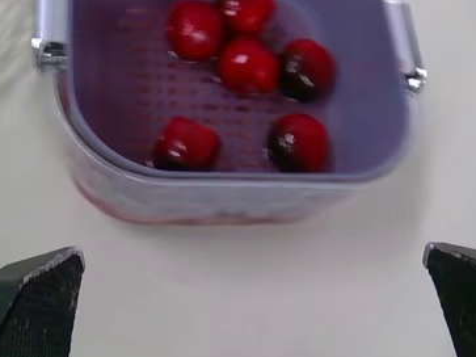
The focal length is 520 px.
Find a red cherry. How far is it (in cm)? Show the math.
Pixel: (193, 29)
Opposite edges: (167, 29), (222, 29)
Size in the image = 222 - 167 = 55 px
Actual size ≈ 2.8 cm
Distance from the camera = focal length × actual size / size in the image = 520 × 2.8 / 55 = 26.5 cm
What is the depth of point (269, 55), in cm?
25.9
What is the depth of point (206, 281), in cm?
25.0
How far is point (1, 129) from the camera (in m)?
0.252
